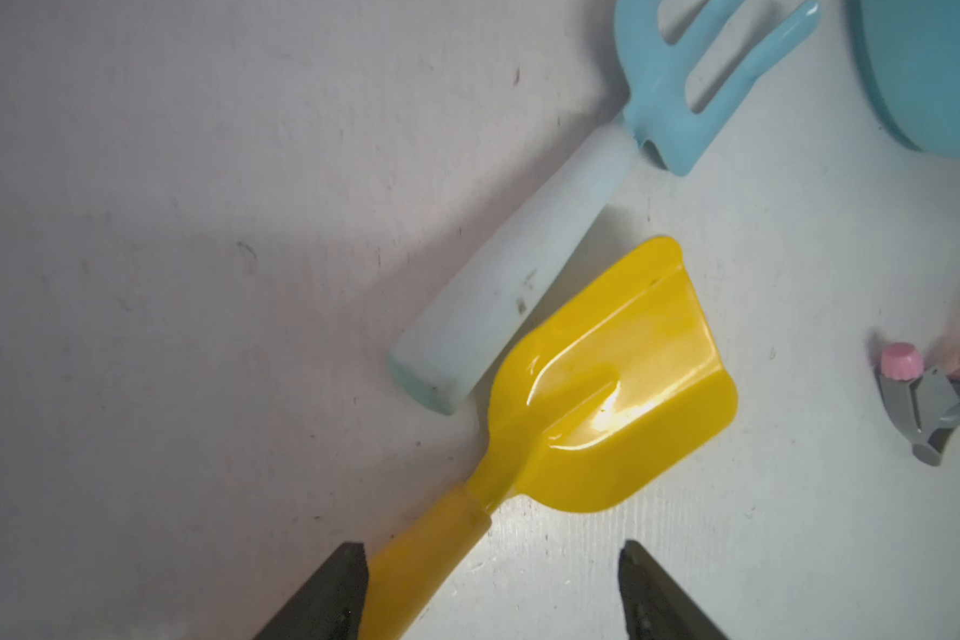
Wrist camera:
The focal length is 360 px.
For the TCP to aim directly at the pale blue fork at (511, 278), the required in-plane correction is 14 millimetres to the right and 54 millimetres up.
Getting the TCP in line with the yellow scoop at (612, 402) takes 49 millimetres to the right and 16 millimetres up.
